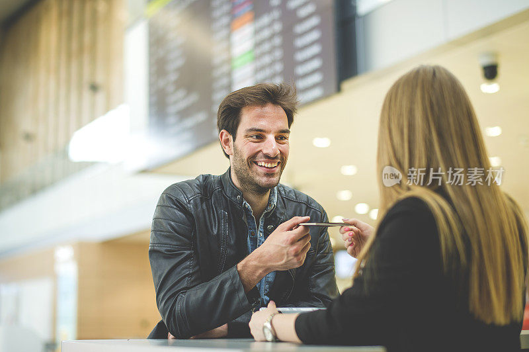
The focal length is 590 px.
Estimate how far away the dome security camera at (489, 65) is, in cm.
360.9
